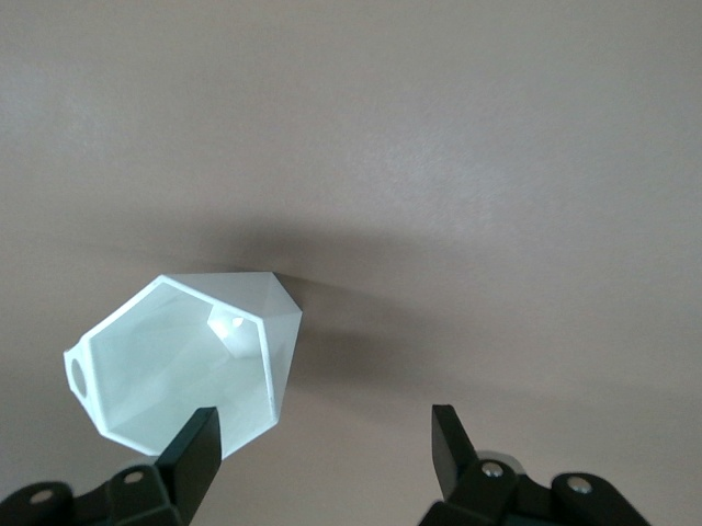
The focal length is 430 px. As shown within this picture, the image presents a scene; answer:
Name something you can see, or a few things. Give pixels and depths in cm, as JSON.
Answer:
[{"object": "cup", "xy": [187, 368], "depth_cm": 23.5}]

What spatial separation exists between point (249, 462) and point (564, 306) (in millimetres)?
231

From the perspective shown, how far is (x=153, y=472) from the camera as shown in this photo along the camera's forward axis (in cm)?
11.0

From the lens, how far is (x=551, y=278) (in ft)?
0.844

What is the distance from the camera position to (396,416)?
27.7 centimetres

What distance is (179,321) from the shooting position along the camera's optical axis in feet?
0.818

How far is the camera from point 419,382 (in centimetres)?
27.2

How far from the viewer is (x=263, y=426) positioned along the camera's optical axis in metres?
0.175

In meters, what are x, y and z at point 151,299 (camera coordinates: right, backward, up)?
(-0.093, -0.194, -0.016)

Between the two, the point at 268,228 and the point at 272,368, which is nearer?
the point at 272,368

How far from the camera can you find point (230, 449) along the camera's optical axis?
172mm

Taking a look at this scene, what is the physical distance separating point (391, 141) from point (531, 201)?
0.091m

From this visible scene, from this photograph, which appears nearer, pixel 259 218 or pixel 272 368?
pixel 272 368

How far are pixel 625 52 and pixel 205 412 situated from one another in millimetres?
282

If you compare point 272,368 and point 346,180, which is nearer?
point 272,368

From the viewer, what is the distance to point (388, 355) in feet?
0.891

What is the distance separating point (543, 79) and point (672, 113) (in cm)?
7.5

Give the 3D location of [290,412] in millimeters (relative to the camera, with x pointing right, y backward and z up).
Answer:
(-42, -282, -99)
